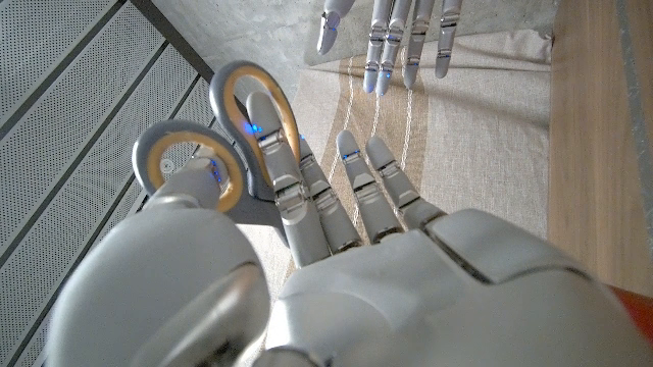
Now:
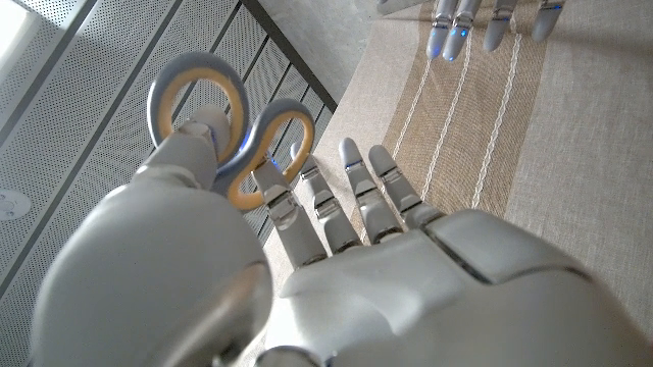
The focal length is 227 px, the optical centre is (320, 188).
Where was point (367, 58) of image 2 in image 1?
[298, 101]
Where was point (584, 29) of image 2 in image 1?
[449, 89]
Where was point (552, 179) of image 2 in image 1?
[444, 198]
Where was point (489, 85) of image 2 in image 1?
[395, 127]
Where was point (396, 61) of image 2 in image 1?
[323, 105]
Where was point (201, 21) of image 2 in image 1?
[120, 56]
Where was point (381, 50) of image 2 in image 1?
[309, 95]
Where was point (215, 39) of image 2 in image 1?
[137, 75]
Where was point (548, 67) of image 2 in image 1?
[431, 115]
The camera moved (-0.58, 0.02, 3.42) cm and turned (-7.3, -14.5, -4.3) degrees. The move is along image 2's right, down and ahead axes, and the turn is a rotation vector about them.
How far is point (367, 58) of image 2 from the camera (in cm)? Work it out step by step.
Same point in image 1: (298, 101)
Lens distortion: small, but non-square pixels can throw off triangulation
Estimated depth ≈ 87.8 cm
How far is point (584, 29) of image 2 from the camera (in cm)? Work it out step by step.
Same point in image 1: (449, 89)
Lens distortion: small, but non-square pixels can throw off triangulation
Estimated depth ≈ 50.3 cm
